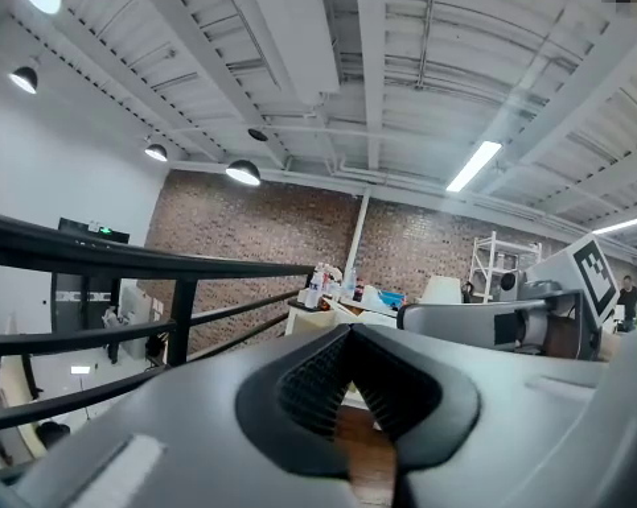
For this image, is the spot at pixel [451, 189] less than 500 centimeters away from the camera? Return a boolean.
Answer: true
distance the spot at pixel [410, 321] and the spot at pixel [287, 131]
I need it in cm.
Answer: roughly 369 centimeters
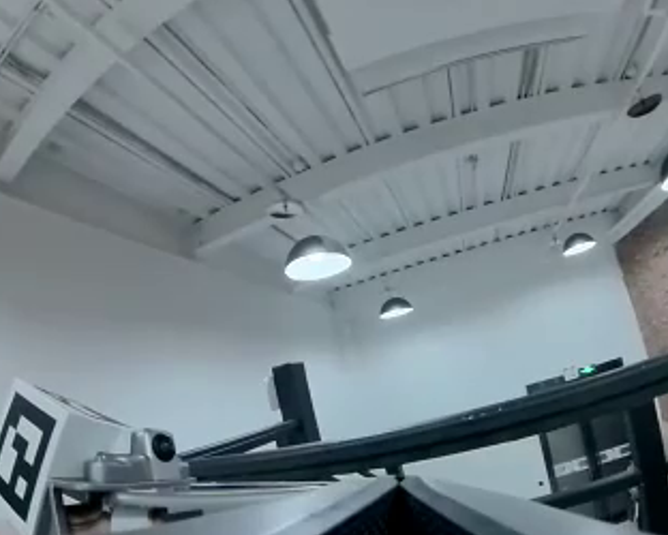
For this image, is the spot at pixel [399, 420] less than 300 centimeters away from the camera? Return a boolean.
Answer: false
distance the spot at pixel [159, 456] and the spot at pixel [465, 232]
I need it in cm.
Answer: roughly 445 centimeters
